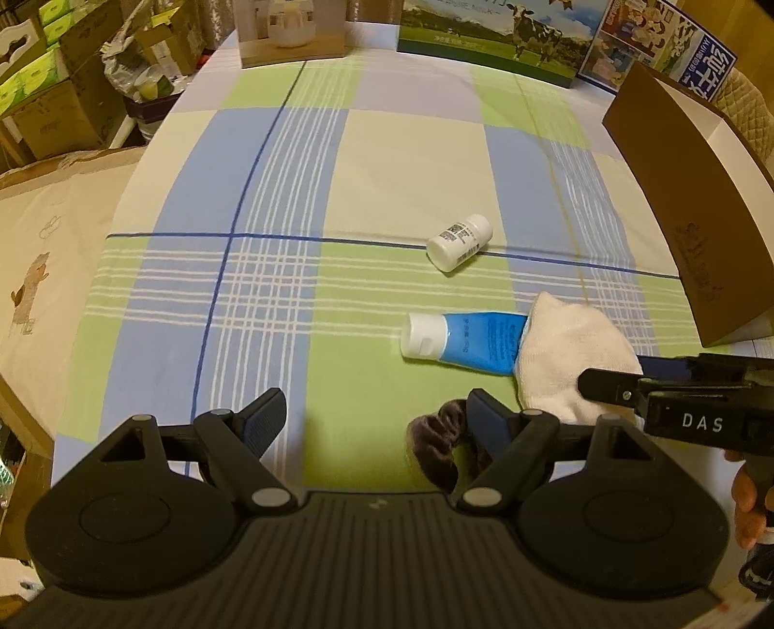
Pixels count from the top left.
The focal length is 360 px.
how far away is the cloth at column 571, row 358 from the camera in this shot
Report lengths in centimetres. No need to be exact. 20 centimeters
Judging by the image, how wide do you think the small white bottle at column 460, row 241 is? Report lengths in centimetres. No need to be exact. 3 centimeters
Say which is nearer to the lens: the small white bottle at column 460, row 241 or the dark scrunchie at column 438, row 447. the dark scrunchie
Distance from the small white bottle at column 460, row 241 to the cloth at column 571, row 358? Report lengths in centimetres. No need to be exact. 11 centimeters
